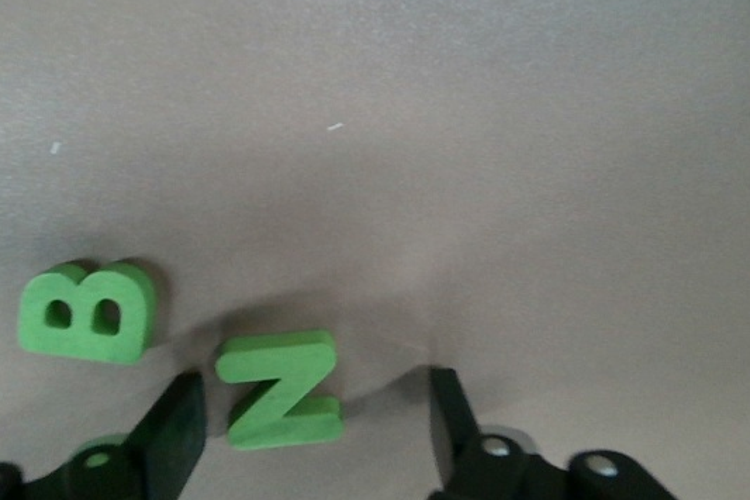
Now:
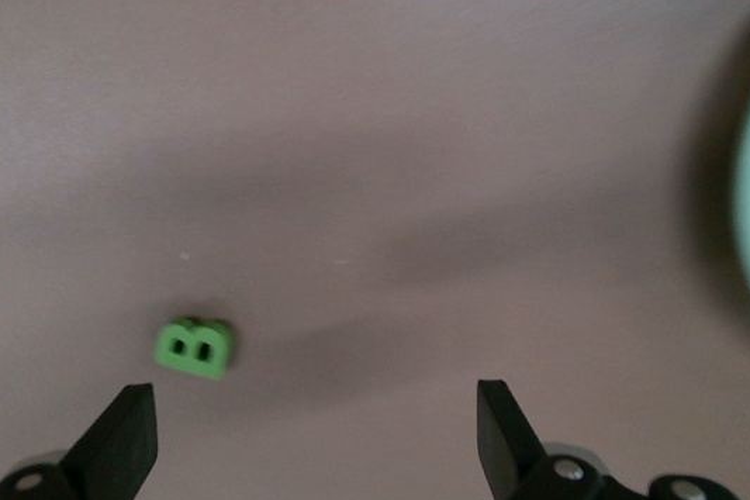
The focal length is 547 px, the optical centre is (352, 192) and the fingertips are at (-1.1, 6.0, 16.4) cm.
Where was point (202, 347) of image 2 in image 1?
[106, 311]
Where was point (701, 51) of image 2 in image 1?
out of view
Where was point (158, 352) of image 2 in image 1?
[23, 330]
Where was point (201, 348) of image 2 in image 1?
[105, 312]
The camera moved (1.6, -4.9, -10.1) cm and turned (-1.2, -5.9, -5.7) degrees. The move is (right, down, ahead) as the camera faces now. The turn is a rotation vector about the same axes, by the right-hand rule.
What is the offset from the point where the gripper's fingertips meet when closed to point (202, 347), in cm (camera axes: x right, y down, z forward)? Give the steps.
Same point in image 1: (106, 311)
Lens distortion: small
With the camera's turn undone = (106, 311) rotated by (1.2, 5.9, 5.7) degrees = (162, 273)
Disparity in y = 273 - 347 = -74 px
Pixels from centre = 273 - 192 = 81 px
Depth = (focal length * move down - pixels from centre * move ahead) / disparity = (547 * (-4.9) - 81 * (-10.1)) / (-74) = (-2680.3 - (-818.1)) / (-74) = -1862.2 / (-74) = 25.2 cm
Right of the camera = (x - centre x) * depth / focal length = (202 - 352) * 25.2 / 547 = -6.9 cm
Down from the camera = (y - centre y) * depth / focal length = (347 - 192) * 25.2 / 547 = 7.1 cm
From the fingertips = (right, down, depth) - fingertips = (-6.9, 7.1, 25.2) - (-1.1, 6.0, 16.4) = (-5.8, 1.1, 8.8) cm
Between the fingers? no
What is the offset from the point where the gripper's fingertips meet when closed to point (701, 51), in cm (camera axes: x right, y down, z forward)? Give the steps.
Same point in image 1: out of view, so can't triangulate
Estimated depth: about 21.1 cm
Right of the camera: about 13.7 cm
Down from the camera: about -5.5 cm
From the fingertips = (right, down, depth) - fingertips = (13.7, -5.5, 21.1) - (-1.1, 6.0, 16.4) = (14.8, -11.5, 4.7) cm
Between the fingers? no
